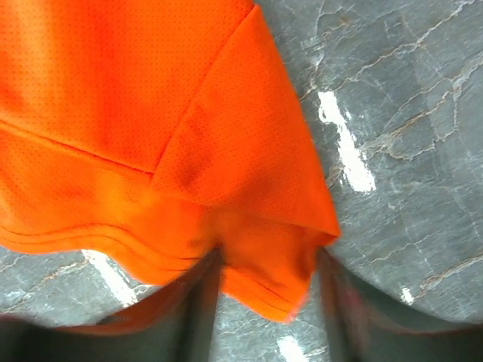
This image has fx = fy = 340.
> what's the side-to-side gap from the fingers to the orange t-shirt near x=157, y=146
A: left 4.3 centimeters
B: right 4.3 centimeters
A: left 4.3 centimeters
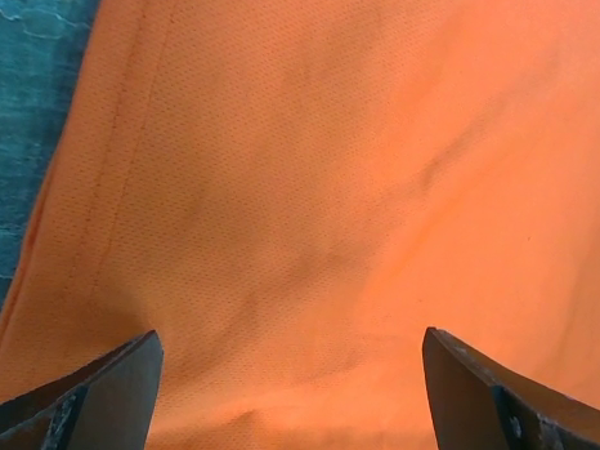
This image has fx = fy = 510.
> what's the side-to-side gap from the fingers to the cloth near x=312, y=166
right 0.7 centimeters
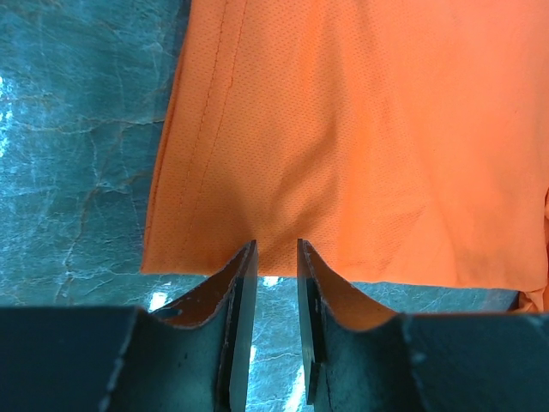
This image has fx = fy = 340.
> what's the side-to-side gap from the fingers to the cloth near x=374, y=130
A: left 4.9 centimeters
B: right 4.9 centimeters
B: right 4.9 centimeters
